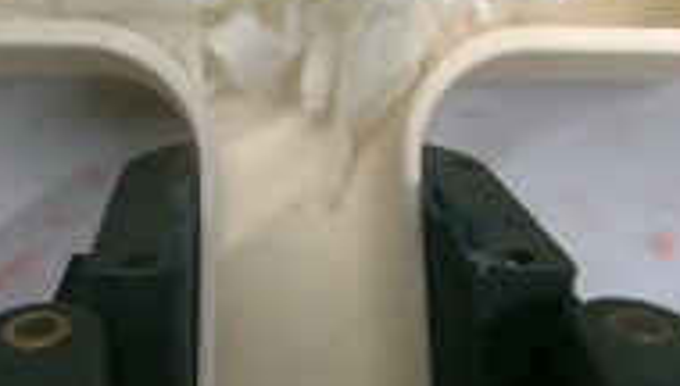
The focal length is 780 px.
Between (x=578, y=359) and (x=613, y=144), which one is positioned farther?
(x=613, y=144)

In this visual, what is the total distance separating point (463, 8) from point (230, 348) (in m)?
0.050

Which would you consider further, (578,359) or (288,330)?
(288,330)

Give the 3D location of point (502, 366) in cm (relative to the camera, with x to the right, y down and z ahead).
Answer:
(1.6, 1.7, 7.8)

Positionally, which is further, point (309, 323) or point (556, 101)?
point (556, 101)

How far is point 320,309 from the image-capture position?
0.313ft

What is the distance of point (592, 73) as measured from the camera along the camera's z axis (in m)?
0.110

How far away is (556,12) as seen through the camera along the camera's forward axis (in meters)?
0.108

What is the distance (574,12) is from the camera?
4.28 inches

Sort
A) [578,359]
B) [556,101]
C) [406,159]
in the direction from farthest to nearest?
[556,101], [406,159], [578,359]

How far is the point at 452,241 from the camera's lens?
83 mm

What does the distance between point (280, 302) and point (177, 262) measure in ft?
0.079

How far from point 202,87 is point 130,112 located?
0.016 meters

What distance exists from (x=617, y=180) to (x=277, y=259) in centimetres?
5.9

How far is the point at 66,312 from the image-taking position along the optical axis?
7.1 cm

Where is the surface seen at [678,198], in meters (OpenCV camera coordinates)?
(0.052, 0.001, 0.126)

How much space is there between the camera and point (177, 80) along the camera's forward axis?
0.090m

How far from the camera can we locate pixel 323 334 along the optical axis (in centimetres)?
9.5

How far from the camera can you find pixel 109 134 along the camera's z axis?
0.358ft

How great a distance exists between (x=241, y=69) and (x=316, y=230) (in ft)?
0.072

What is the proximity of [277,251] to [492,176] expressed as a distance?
0.027 m

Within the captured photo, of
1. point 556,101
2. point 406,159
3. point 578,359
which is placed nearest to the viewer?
point 578,359

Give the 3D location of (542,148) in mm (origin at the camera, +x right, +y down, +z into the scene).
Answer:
(30, -7, 124)
